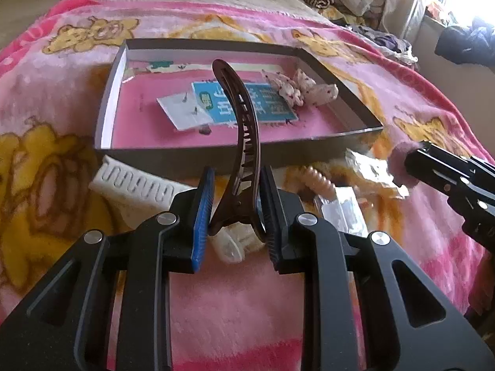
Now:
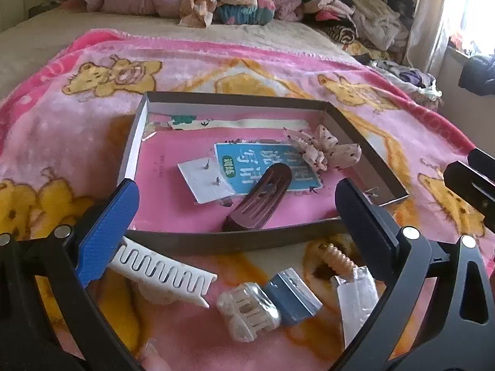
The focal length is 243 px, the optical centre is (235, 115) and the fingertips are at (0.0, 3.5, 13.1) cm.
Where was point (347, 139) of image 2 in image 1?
[322, 82]
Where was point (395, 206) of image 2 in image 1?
[370, 139]
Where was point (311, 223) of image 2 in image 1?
[289, 141]
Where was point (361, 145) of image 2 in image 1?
[338, 85]
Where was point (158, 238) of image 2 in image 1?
[138, 155]
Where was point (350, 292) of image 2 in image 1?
[335, 210]
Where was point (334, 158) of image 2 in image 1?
[310, 95]
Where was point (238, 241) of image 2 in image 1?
[218, 157]
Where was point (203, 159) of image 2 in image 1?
[181, 94]
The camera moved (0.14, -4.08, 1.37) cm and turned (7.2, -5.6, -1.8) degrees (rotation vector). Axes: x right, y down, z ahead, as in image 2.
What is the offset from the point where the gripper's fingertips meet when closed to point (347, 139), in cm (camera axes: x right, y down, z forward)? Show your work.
Same point in image 1: (322, 82)
Lens distortion: too large to triangulate
Estimated depth ≈ 33.7 cm
Right of the camera ≈ 16.9 cm
Down from the camera ≈ 3.7 cm
From the fingertips = (right, down, depth) - fingertips = (16.9, 3.7, 33.7) - (0.0, 3.5, 13.1) = (16.9, 0.2, 20.6) cm
Between the fingers? no
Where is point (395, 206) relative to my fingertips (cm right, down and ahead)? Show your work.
Same point in image 1: (370, 139)
Lens distortion: too large to triangulate
Estimated depth ≈ 21.1 cm
Right of the camera ≈ 17.7 cm
Down from the camera ≈ 10.1 cm
From the fingertips = (right, down, depth) - fingertips = (17.7, 10.1, 21.1) - (0.0, 3.5, 13.1) = (17.7, 6.6, 8.0) cm
Between the fingers? no
